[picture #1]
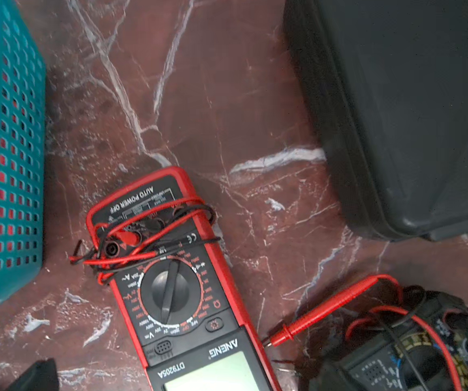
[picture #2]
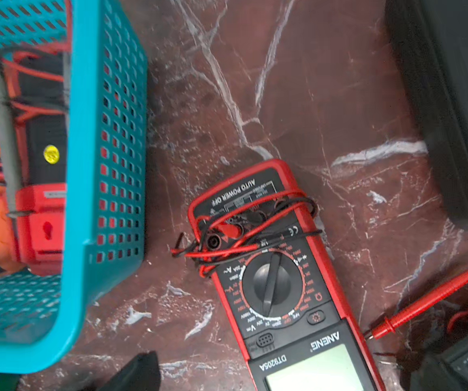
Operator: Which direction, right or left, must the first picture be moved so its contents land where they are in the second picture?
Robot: right
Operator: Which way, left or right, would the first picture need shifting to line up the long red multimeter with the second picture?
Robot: right
